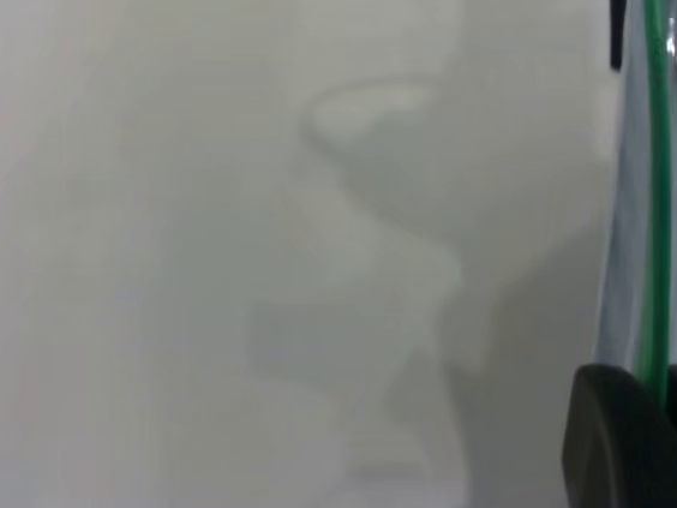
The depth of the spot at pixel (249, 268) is 311 mm.
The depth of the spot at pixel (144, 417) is 285 mm.
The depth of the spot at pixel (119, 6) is 391 mm.
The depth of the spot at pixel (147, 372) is 294 mm.
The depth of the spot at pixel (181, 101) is 356 mm.
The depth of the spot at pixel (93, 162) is 344 mm.
